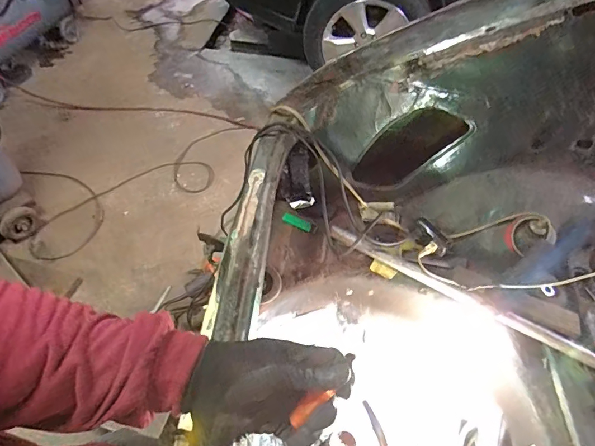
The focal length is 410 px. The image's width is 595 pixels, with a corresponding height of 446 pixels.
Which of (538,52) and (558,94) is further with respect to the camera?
(558,94)

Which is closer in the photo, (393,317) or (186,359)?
(186,359)

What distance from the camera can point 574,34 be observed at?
0.622 metres

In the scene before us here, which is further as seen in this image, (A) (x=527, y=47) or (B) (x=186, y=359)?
(A) (x=527, y=47)

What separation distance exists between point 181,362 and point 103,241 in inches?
65.11

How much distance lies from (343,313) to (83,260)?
1311 millimetres

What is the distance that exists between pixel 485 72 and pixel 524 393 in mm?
581

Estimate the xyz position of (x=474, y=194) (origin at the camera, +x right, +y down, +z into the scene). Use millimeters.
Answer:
(381, -62, 877)

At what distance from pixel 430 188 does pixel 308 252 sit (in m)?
0.314

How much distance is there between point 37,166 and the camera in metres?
2.158

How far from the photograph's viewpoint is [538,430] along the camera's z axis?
2.333 feet

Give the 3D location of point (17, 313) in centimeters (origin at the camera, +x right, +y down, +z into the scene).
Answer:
(-23.0, 7.5, 33.5)

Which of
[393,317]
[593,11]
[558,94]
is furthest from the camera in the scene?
[393,317]

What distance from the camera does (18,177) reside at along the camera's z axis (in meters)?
1.746

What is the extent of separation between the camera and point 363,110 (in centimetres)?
80.6

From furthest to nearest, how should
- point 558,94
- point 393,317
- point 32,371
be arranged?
1. point 393,317
2. point 558,94
3. point 32,371

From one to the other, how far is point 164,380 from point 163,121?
2.226 m

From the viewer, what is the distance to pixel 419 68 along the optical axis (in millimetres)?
710

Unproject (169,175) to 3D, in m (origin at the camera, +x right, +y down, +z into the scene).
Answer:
(-0.654, -0.242, 2.085)

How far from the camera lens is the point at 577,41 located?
633 mm

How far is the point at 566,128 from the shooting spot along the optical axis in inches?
31.47

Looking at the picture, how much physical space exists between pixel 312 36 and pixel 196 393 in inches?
95.72

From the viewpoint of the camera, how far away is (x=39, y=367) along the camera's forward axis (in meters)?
0.326
